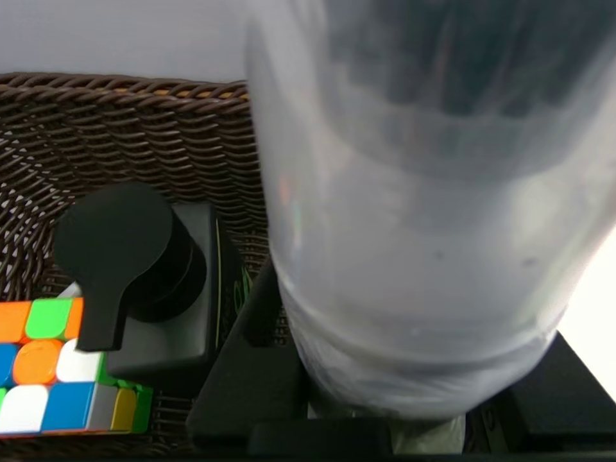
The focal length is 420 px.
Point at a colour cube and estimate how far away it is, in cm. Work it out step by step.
Location: (41, 372)
Edge pixels: (46, 299), (52, 434)
Apparent size = sqrt((52 - 46)**2 + (434 - 299)**2) = 135 px
True size ~ 5.7 cm
Distance = focal length * true size / apparent size = 420 * 5.7 / 135 = 17.7 cm
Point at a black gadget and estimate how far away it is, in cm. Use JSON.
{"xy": [150, 289], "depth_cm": 11.4}
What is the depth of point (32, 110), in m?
0.203
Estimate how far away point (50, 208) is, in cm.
25.8
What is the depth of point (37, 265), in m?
0.254
